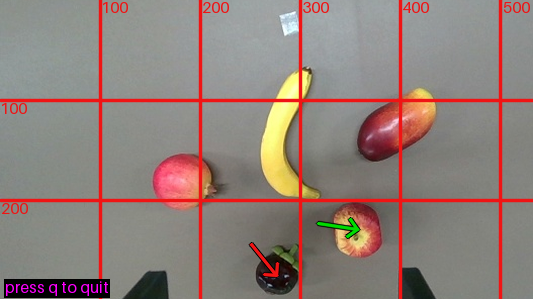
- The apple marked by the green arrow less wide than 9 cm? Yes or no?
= yes
